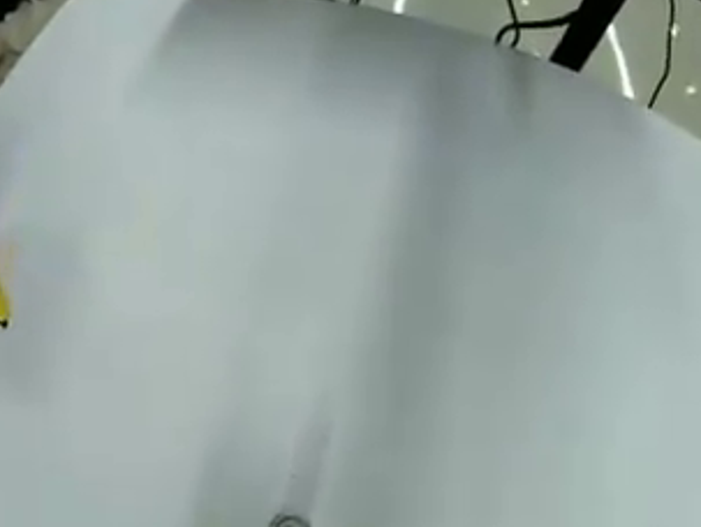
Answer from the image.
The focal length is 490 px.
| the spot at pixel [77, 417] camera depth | 182 mm |
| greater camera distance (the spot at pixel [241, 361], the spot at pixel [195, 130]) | the spot at pixel [195, 130] |
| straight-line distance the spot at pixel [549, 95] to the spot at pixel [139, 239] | 277 mm |
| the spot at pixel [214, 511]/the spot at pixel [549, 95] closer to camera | the spot at pixel [214, 511] |
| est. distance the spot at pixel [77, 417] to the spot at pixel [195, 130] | 162 mm |
